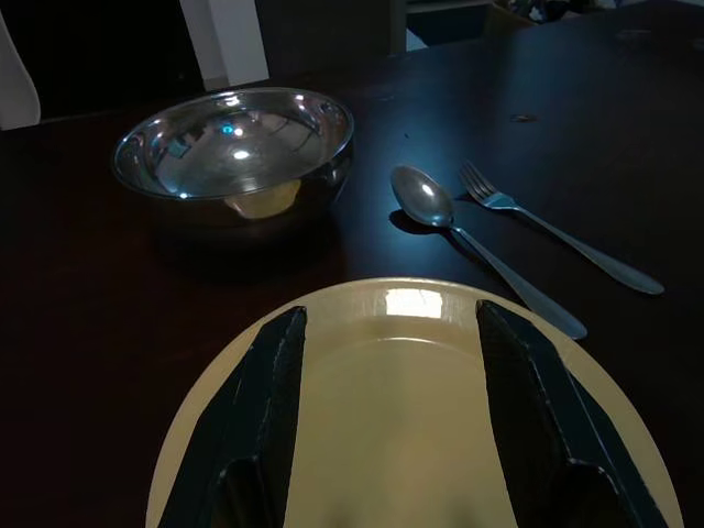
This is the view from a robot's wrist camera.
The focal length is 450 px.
camera-nearest of the point at (186, 182) and the point at (376, 361) - The point at (376, 361).
the point at (595, 444) depth from viewpoint - 6.6 cm.
the point at (263, 196) distance to camera - 27.1 cm.
the point at (457, 242) depth (from camera) - 32.1 cm.
depth reading for the point at (157, 179) - 31.6 cm.
distance camera to the point at (507, 233) - 32.4 cm.
d(the point at (157, 179), the point at (507, 233)) - 25.1 cm.
